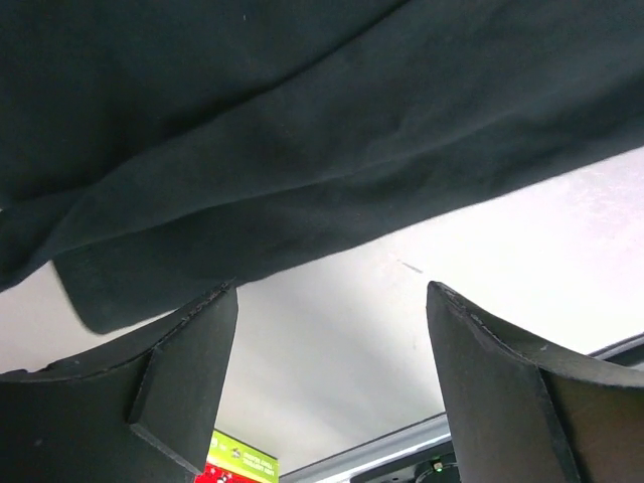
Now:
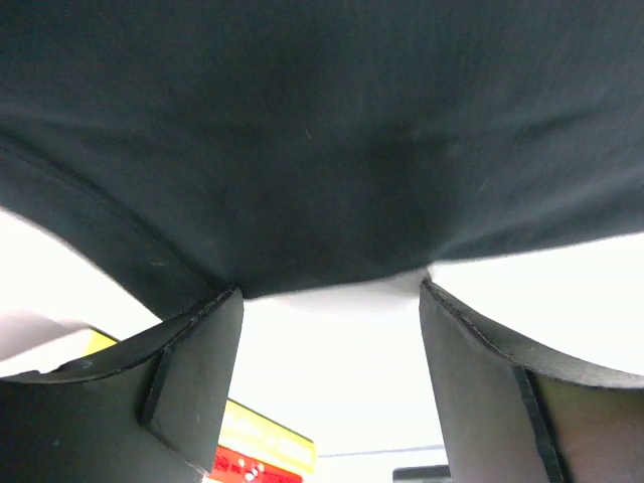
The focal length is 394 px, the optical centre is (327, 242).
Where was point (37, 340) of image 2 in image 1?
hidden
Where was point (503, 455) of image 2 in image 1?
on the gripper
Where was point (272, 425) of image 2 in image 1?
[237, 443]
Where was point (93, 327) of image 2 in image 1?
hidden
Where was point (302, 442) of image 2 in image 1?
[267, 459]
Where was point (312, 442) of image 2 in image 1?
[275, 459]
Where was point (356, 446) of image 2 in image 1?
[312, 457]
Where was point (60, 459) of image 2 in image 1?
on the gripper
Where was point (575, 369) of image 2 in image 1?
on the gripper
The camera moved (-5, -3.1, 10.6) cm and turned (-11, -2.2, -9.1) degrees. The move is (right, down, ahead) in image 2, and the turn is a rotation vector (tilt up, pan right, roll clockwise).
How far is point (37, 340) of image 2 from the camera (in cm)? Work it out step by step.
In image 1: hidden, so can't triangulate
Depth ≈ 20.7 cm
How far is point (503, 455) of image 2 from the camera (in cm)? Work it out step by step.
In image 1: it moves with the camera, so can't triangulate
Depth ≈ 7.6 cm
